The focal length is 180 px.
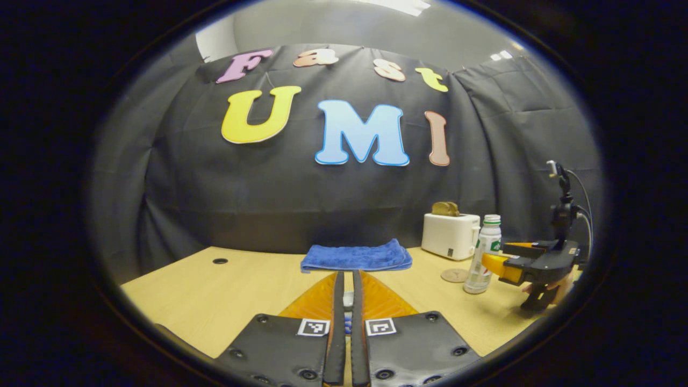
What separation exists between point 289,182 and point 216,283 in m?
0.458

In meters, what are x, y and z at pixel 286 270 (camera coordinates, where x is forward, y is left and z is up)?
(0.480, 0.182, -0.260)

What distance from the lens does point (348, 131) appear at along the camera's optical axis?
2.056ft

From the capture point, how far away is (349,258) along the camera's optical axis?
52.2 centimetres

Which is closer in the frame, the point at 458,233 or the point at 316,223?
the point at 458,233

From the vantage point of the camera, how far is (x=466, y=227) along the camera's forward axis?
44.0cm

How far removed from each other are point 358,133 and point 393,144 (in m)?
0.151

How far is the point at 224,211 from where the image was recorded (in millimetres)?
556

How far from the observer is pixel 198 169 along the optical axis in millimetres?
524

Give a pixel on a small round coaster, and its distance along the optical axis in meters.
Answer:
[454, 275], 0.369 meters

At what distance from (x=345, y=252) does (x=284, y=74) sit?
96.2 centimetres

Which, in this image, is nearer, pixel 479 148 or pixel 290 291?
pixel 290 291

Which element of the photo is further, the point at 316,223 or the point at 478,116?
the point at 478,116

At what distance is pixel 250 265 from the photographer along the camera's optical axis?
481 mm

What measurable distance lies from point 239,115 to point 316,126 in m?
0.353

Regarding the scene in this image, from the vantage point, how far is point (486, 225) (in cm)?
26.6

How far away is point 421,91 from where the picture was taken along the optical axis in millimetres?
706

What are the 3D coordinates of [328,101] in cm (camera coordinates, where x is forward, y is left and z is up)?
(62.1, 6.7, 46.5)
